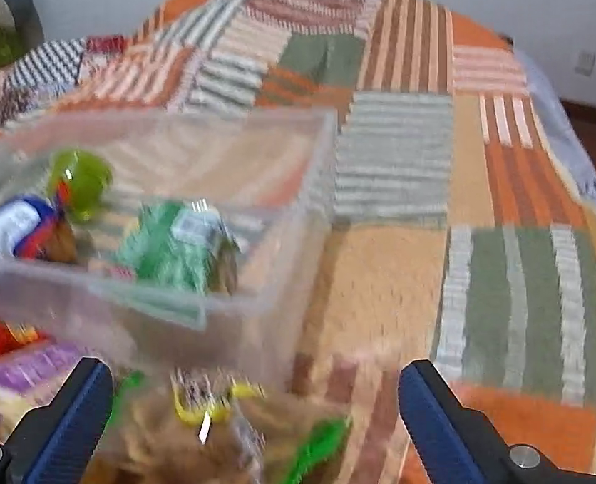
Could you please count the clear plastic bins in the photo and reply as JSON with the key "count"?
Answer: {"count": 1}
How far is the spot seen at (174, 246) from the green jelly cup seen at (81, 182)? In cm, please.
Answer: That's roughly 15.7 centimetres.
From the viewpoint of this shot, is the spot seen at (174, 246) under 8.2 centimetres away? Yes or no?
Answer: No.
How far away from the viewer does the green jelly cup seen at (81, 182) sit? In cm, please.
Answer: It's about 29.3 centimetres away.
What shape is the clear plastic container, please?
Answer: Rectangular, with an open top
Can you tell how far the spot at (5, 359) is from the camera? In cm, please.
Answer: Its depth is about 15.0 centimetres.
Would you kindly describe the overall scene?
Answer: A clear plastic container holding a few colorful items sits on a patchwork cover with striped and plain patches in orange, green, tan and white. More shiny, colorful packages lie in front of the container, and two dark gripper fingers with blue surfaces reach in from the bottom edge. The view is somewhat blurry, with a pale wall in the background.
